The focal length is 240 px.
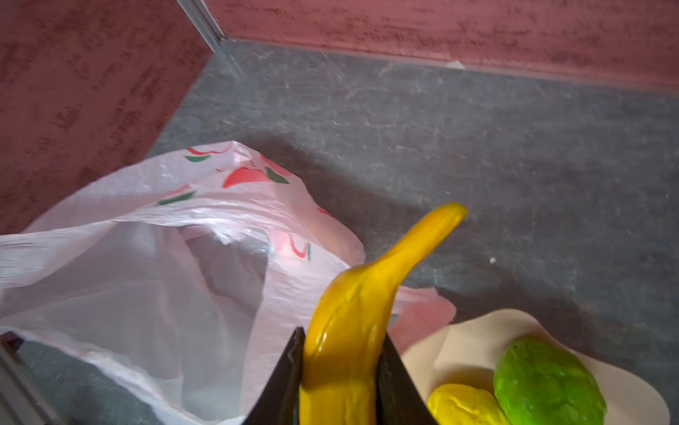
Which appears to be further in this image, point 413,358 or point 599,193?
point 599,193

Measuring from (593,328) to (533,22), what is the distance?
37.1 cm

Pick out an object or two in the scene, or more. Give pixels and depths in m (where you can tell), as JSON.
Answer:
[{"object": "banana", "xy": [367, 294]}, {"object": "green ball", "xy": [547, 383], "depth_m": 0.175}]

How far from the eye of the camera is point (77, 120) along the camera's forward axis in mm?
441

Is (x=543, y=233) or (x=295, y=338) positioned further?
(x=543, y=233)

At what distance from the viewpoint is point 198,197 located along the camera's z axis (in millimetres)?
259

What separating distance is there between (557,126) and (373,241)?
29.7 cm

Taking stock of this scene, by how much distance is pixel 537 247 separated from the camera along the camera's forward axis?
29.2 cm

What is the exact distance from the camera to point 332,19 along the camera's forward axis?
17.94 inches

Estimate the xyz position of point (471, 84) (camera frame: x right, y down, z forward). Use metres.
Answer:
(0.221, -0.185, 0.389)

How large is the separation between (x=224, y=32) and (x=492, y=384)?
2.673 ft

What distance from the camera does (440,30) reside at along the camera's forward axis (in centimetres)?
39.3

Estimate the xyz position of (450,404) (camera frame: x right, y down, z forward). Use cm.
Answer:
(10.5, 16.8, 21.6)

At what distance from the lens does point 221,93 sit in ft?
1.713

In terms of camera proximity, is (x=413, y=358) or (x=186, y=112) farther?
(x=186, y=112)

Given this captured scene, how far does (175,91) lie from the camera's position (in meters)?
0.580

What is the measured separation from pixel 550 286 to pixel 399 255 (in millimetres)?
308

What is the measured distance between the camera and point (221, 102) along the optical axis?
51.3cm
